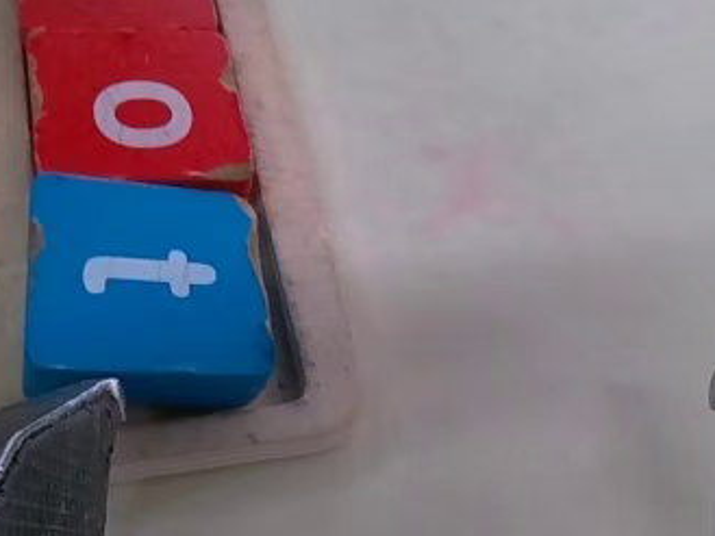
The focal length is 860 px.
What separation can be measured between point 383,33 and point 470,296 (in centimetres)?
6.0

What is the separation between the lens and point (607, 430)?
0.13 meters

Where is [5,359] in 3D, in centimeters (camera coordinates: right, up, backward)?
(-4.5, -1.2, -10.8)

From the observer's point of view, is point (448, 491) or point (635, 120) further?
point (635, 120)

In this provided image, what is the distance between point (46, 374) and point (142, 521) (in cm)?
2.2

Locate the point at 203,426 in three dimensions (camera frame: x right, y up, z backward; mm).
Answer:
(-20, -21, -110)

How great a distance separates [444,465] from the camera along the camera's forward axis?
118 mm

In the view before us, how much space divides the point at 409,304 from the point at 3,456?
7.5 cm

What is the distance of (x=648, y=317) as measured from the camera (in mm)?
142

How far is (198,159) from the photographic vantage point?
0.13 meters

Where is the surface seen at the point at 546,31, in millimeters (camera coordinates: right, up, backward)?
(38, 48, -181)

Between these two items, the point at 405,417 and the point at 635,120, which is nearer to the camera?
the point at 405,417

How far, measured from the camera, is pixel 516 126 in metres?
0.16

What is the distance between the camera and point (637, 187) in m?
0.16

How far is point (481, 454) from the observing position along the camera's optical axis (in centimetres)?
12.0

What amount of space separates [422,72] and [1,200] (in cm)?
8.1

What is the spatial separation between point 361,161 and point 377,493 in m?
0.06

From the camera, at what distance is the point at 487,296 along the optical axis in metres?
0.14

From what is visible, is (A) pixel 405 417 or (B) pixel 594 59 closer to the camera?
(A) pixel 405 417

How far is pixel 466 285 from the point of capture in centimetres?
13.8

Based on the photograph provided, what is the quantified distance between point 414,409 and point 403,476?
1.1cm
